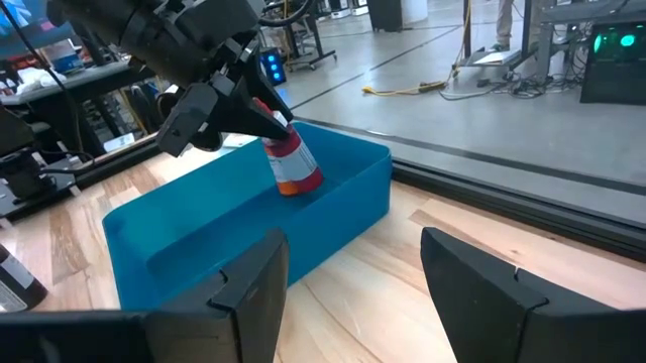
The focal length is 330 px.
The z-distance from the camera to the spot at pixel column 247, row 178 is 418 millimetres.
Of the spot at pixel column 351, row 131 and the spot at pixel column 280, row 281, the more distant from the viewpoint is the spot at pixel column 351, row 131.
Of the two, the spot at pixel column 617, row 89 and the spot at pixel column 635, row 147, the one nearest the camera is the spot at pixel column 635, row 147.
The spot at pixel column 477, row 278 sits 73 millimetres from the camera.
